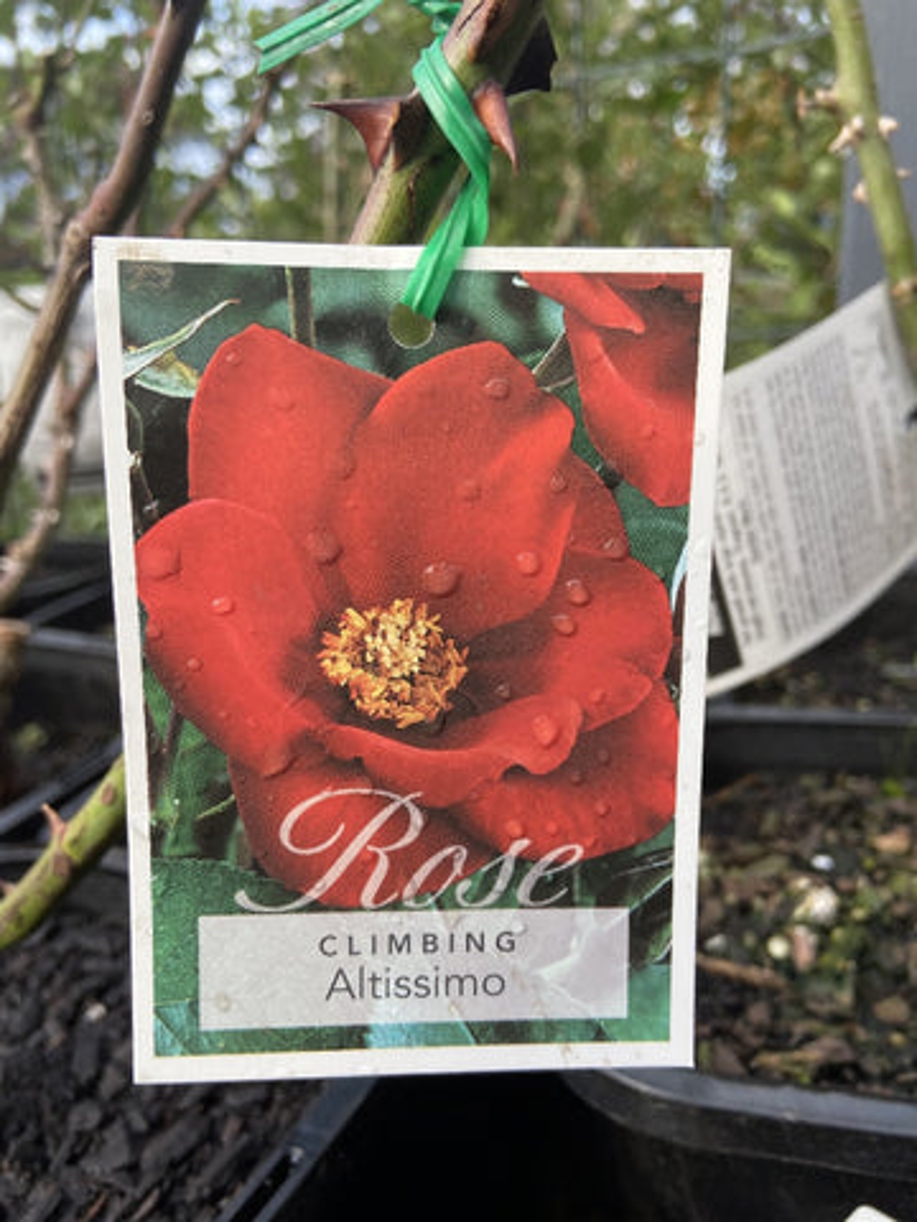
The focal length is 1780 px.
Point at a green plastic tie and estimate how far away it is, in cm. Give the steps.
Location: (469, 194)
Edges: (431, 319), (441, 42)
Apparent span = √((441 - 431)² + (319 - 42)²) = 277 px
True span ≈ 4.4 cm
Distance = focal length × true span / apparent span = 1780 × 4.4 / 277 = 28.3 cm
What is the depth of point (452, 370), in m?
0.287
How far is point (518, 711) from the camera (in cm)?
29.7
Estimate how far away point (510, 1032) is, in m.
0.315
